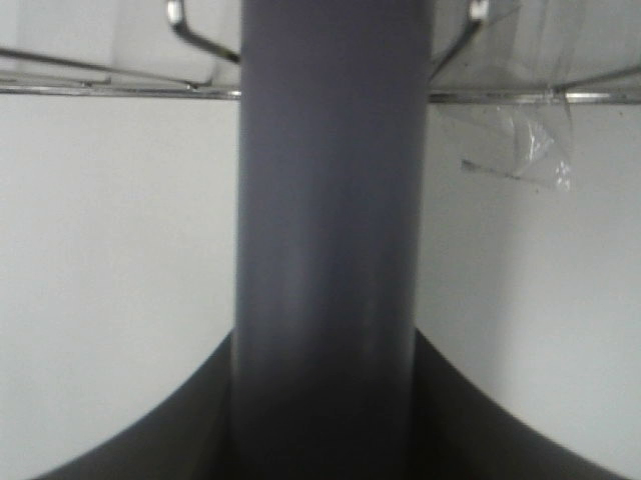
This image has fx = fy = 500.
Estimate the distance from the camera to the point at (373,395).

~85 millimeters.

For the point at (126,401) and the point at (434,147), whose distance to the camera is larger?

The point at (126,401).

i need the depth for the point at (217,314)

~199 millimeters.

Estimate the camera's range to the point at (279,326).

~83 millimeters.

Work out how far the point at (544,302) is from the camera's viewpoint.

~176 millimeters.

